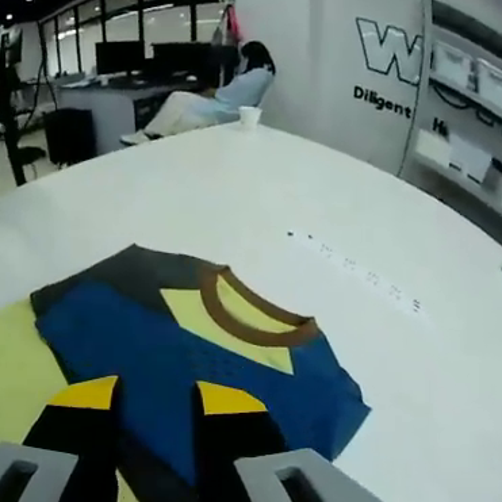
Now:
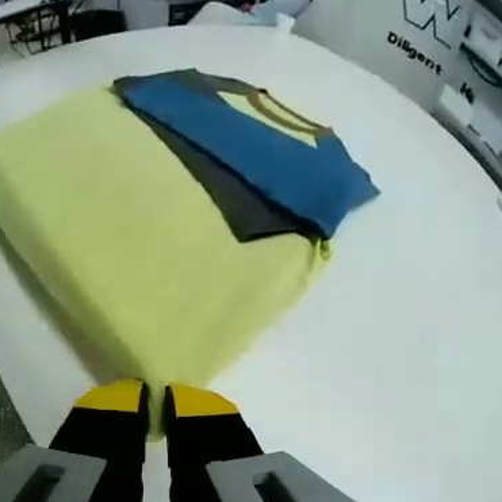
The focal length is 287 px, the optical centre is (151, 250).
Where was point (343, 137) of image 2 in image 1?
[329, 318]
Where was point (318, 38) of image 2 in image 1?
[288, 115]
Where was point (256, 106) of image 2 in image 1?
[211, 309]
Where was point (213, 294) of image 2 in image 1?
out of view
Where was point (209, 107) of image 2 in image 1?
[144, 335]
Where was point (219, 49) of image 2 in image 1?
[174, 185]
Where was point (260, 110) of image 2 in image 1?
[216, 317]
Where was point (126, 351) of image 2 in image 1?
out of view
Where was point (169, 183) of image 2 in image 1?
hidden
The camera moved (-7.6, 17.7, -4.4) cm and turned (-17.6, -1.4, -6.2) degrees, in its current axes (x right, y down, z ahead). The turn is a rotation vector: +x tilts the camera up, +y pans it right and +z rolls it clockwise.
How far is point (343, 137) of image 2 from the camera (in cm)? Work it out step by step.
Same point in image 1: (329, 318)
Lens distortion: too large to triangulate
Depth by eye ≈ 32.3 cm
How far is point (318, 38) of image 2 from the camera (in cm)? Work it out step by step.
Same point in image 1: (288, 115)
Lens distortion: too large to triangulate
Depth by eye ≈ 164.4 cm
